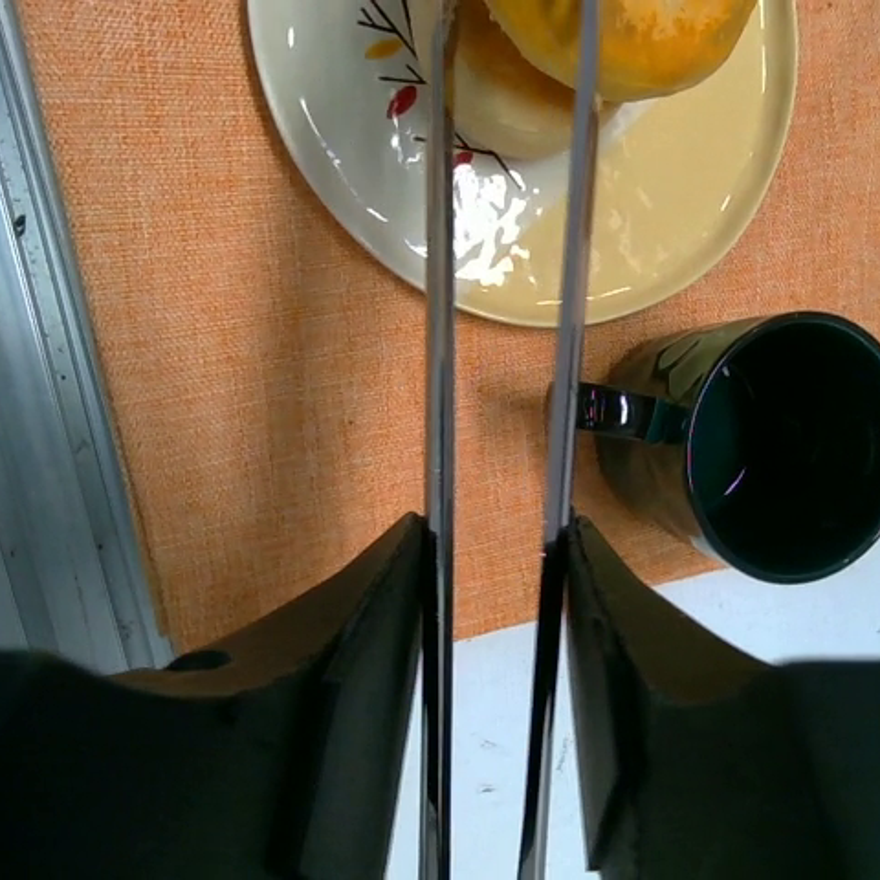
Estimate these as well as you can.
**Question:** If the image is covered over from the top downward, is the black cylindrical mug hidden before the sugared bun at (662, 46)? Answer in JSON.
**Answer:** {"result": "no"}

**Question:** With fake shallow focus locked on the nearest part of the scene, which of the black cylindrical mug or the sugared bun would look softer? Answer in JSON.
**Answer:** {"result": "the black cylindrical mug"}

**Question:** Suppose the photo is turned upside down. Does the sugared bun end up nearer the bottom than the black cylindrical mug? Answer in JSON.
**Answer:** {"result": "yes"}

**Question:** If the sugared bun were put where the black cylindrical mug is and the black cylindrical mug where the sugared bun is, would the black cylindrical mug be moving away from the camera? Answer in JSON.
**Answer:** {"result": "no"}

